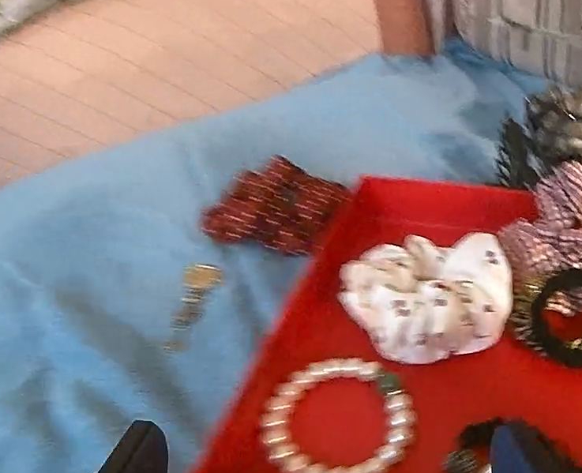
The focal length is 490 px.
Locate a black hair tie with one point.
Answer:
[580,313]

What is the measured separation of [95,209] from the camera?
410mm

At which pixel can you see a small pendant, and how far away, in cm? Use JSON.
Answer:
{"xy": [193, 298], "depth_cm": 30.2}

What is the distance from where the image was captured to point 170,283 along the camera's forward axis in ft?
1.036

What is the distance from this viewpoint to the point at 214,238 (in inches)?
13.57

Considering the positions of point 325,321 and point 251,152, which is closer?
point 325,321

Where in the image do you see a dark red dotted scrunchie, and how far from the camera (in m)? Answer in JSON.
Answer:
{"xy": [271, 210], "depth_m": 0.325}

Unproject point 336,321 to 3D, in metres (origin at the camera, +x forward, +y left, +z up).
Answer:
(0.260, -0.025, -0.046)

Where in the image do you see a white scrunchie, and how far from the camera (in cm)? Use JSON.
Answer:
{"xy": [429, 293], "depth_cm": 21.9}

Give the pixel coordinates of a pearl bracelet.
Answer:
[334, 425]

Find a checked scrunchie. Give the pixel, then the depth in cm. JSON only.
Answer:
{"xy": [571, 219], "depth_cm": 25.0}

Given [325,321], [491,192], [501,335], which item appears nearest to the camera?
[501,335]

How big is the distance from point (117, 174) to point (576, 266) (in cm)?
40.8

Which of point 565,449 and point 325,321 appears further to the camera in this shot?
point 325,321

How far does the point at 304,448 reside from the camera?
0.657ft

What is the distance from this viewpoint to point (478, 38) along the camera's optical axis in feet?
2.009

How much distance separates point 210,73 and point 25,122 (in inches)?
9.26

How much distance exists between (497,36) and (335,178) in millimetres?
373

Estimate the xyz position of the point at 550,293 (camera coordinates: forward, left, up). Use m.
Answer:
(0.224, -0.133, -0.027)

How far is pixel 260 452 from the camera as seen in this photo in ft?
0.655

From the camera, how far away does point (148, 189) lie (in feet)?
1.386

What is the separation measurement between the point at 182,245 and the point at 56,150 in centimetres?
30.5

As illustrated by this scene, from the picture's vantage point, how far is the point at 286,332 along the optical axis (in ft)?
0.754
